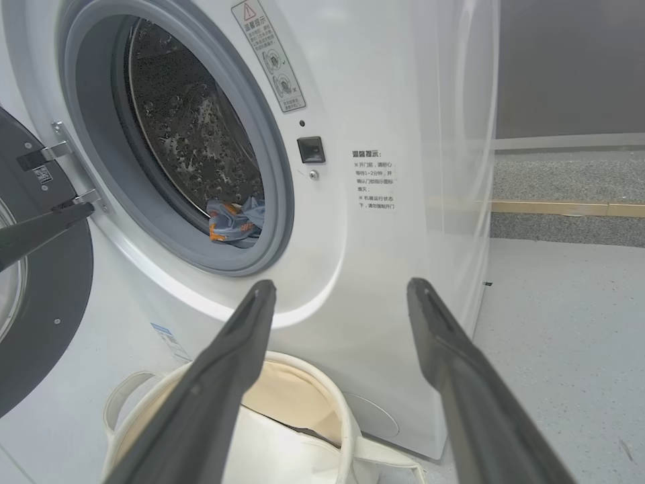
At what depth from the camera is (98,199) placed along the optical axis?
52.1cm

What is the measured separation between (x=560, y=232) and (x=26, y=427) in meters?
1.363

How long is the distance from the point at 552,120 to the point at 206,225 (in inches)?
40.30

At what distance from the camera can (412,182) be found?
0.775 ft

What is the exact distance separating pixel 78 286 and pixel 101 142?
0.733 feet

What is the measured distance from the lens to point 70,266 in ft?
1.640

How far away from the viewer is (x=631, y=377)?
1.665ft

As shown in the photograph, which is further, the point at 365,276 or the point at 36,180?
the point at 36,180

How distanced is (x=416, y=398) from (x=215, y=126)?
61.6 cm

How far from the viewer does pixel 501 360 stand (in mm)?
596

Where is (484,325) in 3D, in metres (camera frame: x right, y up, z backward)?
(0.339, -0.177, -0.670)

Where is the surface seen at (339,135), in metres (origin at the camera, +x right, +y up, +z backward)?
(0.013, 0.079, -0.244)

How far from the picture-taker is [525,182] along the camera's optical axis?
885 millimetres

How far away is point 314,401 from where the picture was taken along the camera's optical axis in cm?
44.1

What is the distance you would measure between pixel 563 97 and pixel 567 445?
0.912m

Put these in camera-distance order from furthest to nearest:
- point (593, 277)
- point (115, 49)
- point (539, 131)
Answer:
point (539, 131) > point (593, 277) > point (115, 49)

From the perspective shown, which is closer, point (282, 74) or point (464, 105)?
point (282, 74)

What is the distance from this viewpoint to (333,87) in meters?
0.226

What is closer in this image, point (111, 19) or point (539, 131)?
point (111, 19)

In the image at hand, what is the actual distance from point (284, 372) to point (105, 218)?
1.250 ft

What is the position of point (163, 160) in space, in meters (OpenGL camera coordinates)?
(-0.256, 0.131, -0.542)

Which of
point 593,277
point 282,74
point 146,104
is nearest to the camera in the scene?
point 282,74

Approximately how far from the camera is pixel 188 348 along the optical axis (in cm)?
68.9
